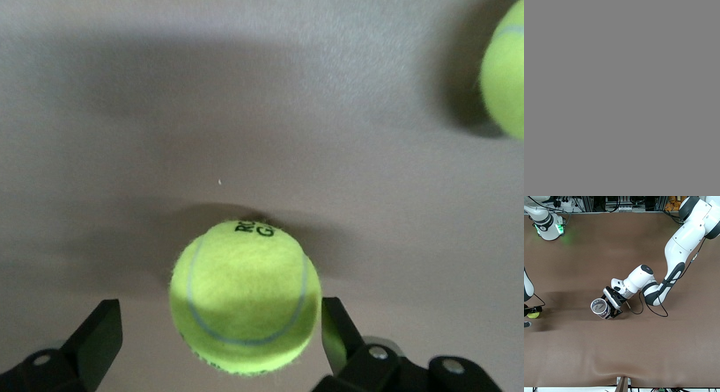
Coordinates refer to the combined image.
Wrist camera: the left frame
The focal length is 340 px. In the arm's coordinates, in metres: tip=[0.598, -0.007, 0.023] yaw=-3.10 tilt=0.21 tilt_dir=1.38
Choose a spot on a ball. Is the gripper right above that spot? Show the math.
Ball: at (244, 296)
Spot straight below the gripper: (221, 306)
Gap right in the picture ≈ 0.013 m
Gap up in the picture ≈ 0.028 m
Picture right, in the arm's axes = (cos(yaw), sin(yaw)) = (cos(-3.10), sin(-3.10)) = (-0.999, -0.042)
Picture up, in the arm's axes = (-sin(yaw), cos(yaw)) = (0.042, -0.999)
Move = gap right · picture right + gap up · picture up = 0.013 · (-0.999, -0.042) + 0.028 · (0.042, -0.999) = (-0.012, -0.029) m
Goal = tip + move = (0.598, -0.007) + (-0.012, -0.029) = (0.586, -0.036) m
Length of the move = √((-0.012)² + (-0.029)²) = 0.031 m
Lined up (within 0.02 m)? 0.031 ≥ 0.02, so no
